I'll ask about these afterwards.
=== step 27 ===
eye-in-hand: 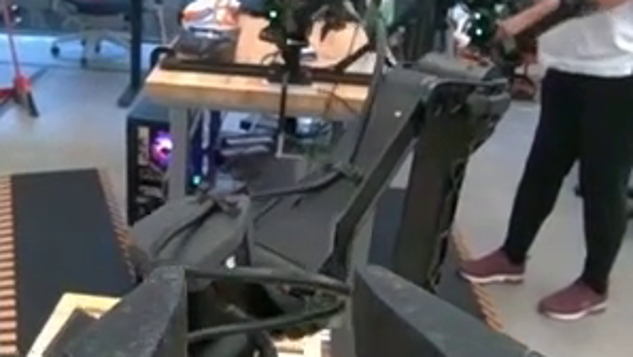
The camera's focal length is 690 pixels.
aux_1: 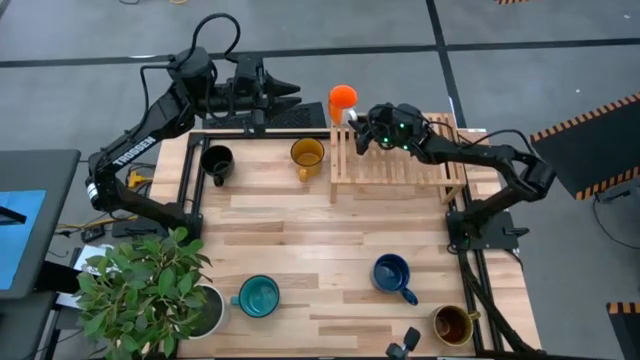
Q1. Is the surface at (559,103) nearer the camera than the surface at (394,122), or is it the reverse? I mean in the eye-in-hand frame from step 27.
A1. the surface at (394,122)

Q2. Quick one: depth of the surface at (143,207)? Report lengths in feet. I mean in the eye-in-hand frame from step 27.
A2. roughly 9.6 feet

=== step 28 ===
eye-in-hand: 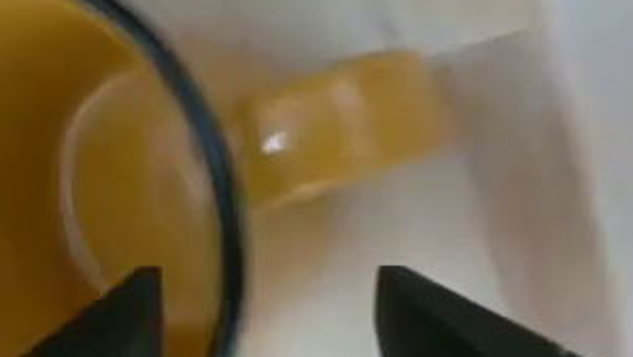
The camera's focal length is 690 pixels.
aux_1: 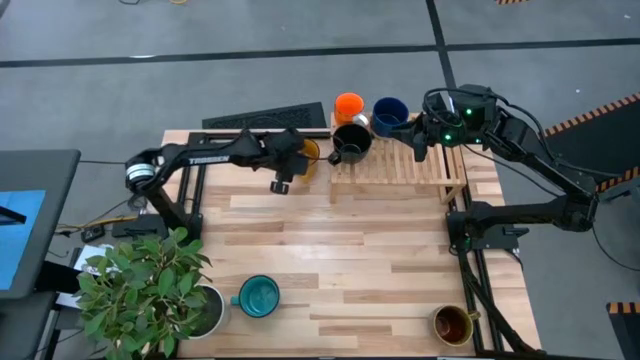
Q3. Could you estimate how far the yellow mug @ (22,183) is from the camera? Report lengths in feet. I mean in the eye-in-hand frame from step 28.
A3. roughly 0.6 feet

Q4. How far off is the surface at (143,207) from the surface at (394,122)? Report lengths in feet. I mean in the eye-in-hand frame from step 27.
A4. roughly 8.2 feet

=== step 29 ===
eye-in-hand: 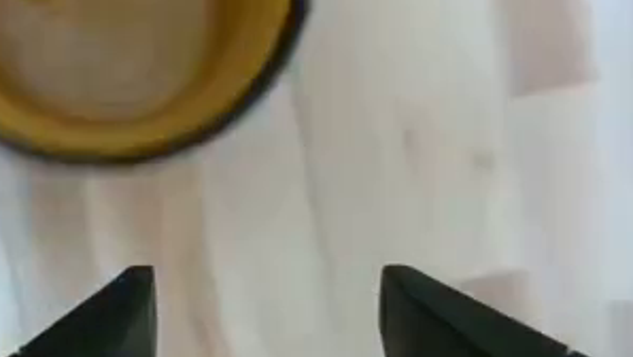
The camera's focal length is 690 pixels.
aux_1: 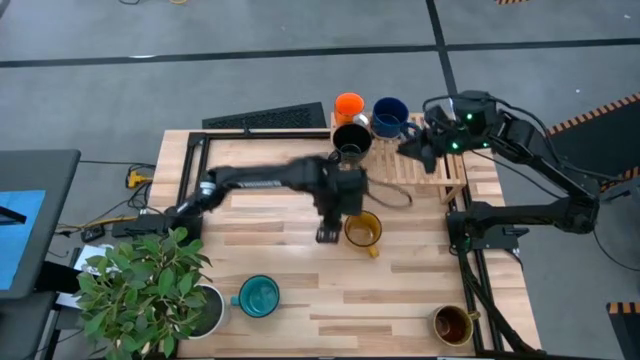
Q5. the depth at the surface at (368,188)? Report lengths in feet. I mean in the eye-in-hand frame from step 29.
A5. roughly 1.0 feet

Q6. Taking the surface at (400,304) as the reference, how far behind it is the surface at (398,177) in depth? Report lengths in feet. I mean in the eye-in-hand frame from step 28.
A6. roughly 0.4 feet

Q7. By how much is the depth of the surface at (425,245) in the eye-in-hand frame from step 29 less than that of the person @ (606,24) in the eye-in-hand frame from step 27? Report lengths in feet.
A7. 6.8 feet

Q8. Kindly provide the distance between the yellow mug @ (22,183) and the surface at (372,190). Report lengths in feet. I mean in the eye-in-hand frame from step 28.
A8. roughly 0.4 feet

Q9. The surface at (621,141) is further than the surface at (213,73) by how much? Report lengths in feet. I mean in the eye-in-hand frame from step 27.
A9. roughly 1.3 feet

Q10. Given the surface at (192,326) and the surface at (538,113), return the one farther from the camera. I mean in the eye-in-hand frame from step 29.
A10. the surface at (538,113)

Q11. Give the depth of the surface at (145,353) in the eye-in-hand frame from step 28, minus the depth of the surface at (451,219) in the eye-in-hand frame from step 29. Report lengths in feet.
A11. -0.7 feet

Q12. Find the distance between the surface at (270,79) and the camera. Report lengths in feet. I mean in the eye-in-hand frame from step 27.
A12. roughly 6.9 feet

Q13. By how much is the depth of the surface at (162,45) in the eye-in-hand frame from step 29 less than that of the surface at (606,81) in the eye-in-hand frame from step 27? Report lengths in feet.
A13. 7.2 feet

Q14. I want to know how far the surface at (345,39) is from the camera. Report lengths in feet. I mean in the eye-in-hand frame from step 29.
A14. roughly 0.9 feet

